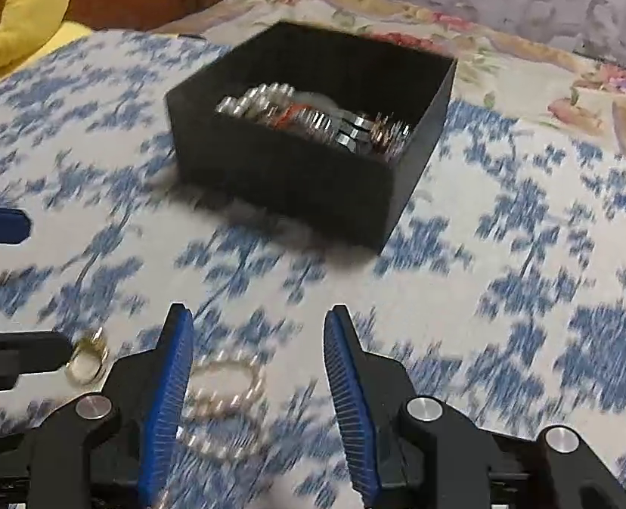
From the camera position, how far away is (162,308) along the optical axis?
20.4 centimetres

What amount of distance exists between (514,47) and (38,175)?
4.083 feet

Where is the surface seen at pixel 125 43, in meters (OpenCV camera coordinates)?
(-0.190, -0.214, 0.413)

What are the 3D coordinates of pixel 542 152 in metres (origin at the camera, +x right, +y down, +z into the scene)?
(0.164, -0.067, 0.296)

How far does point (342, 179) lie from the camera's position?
0.680 feet

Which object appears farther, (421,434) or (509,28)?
(509,28)

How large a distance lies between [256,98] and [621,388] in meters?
0.26

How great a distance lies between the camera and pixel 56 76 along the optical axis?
0.36 meters

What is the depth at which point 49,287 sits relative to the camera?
20.6cm

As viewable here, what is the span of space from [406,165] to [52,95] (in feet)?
1.02

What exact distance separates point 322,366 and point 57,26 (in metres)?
0.69

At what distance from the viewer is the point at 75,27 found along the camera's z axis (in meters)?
0.61

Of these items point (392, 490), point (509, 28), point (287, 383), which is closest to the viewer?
point (392, 490)

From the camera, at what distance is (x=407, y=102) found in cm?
29.1

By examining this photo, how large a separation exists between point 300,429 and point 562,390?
0.12 metres

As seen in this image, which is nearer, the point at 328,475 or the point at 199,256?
the point at 328,475

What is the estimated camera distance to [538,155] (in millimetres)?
294

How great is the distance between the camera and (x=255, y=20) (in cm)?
107.9

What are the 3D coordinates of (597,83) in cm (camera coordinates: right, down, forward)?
(76.6, -41.8, 100.2)

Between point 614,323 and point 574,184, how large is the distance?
11.1 cm

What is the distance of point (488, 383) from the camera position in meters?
0.18

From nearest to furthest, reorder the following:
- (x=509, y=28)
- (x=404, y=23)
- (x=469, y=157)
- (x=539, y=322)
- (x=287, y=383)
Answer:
(x=287, y=383)
(x=539, y=322)
(x=469, y=157)
(x=404, y=23)
(x=509, y=28)

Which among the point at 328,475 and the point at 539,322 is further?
the point at 539,322
